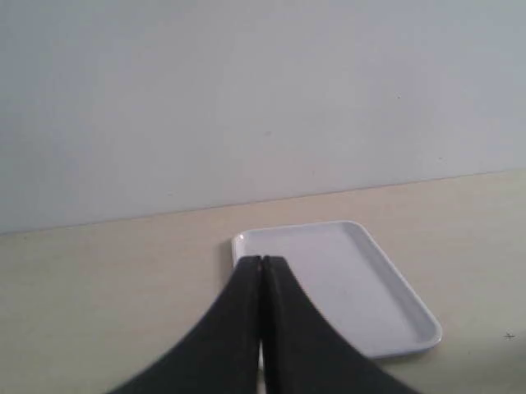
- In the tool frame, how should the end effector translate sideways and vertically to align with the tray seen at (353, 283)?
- 11.0 centimetres right / 22.0 centimetres down.
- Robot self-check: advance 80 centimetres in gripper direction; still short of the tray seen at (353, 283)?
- No.
